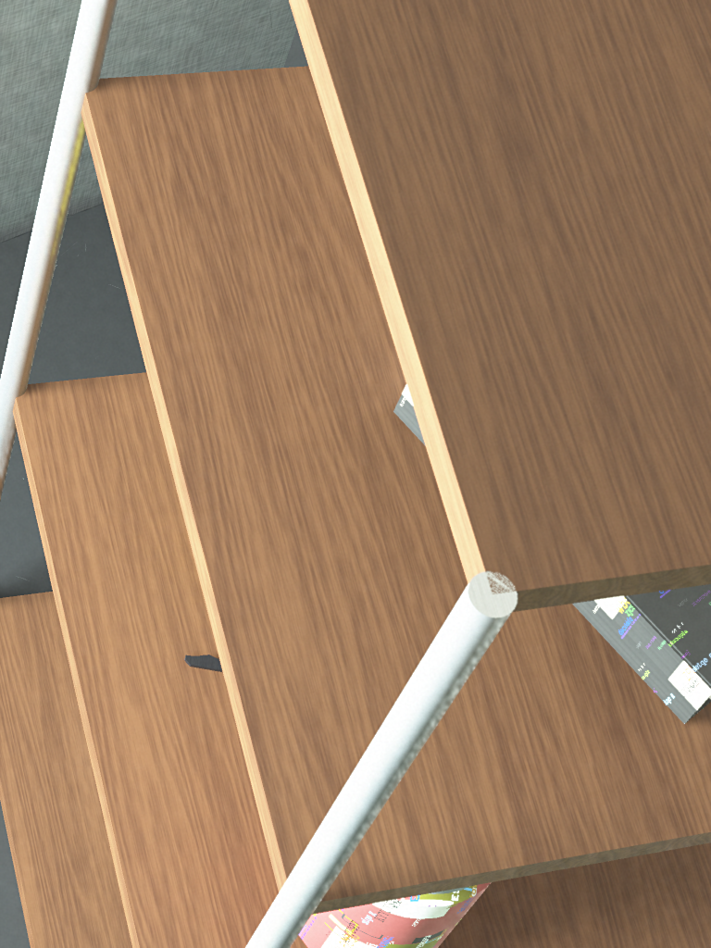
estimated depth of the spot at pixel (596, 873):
117.7 cm
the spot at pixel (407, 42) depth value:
74.2 cm
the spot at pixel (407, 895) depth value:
88.8 cm
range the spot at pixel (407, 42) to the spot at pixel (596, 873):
55.3 cm
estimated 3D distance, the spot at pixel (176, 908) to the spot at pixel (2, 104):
57.0 cm
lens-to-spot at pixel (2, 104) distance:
147.2 cm
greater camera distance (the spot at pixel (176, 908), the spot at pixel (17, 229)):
The spot at pixel (17, 229)
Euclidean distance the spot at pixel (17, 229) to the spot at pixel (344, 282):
65.3 cm
